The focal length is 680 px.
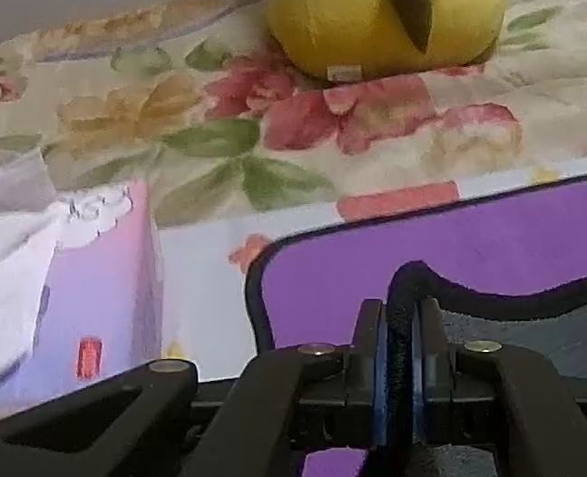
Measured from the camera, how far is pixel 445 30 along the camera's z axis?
1.877ft

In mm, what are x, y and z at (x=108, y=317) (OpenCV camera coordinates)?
(-77, 34, 272)

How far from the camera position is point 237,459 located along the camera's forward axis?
0.075 metres

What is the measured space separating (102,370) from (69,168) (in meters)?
0.344

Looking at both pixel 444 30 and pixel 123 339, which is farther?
pixel 444 30

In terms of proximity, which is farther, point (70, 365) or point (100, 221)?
point (100, 221)

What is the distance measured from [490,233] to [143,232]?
19.1cm

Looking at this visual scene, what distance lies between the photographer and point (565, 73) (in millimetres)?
577

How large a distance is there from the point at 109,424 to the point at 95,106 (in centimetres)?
60.8

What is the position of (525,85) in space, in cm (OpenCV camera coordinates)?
(20.7, -13.6, 56.8)

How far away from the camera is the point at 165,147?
55.7 centimetres

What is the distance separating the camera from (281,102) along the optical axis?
1.876 ft

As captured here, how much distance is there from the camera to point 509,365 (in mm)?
97

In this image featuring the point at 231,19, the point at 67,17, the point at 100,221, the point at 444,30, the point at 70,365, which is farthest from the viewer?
the point at 67,17

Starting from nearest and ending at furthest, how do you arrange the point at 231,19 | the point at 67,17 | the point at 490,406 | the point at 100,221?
the point at 490,406, the point at 100,221, the point at 231,19, the point at 67,17

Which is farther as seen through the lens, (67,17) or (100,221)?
(67,17)

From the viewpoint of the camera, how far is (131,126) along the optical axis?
60.4 cm

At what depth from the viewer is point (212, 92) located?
0.647 m

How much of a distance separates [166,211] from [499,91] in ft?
1.007

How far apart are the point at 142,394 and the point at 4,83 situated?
2.336 feet

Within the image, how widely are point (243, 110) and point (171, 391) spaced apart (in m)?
0.543

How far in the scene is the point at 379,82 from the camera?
576 millimetres

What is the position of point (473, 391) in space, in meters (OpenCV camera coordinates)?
(0.027, 0.024, 0.100)
